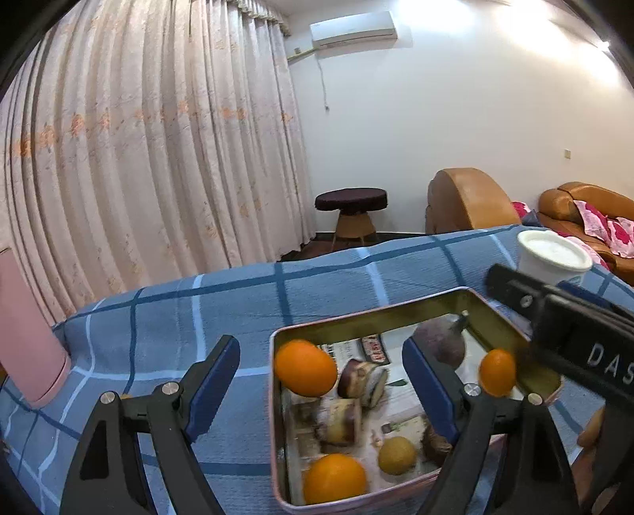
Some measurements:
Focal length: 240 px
### Tell me how far into the scene point x=416, y=145 sits, measured from the camera. Round it.
It's about 197 centimeters away.

### camera to point x=246, y=112 distance pls
Round it.
Approximately 144 centimeters.

### In terms of distance from the camera, does point x=279, y=224 exceed point x=316, y=279? (Y/N)
Y

### How much distance separates the camera from point x=242, y=294? Round it.
It's roughly 27 centimeters from the lens.

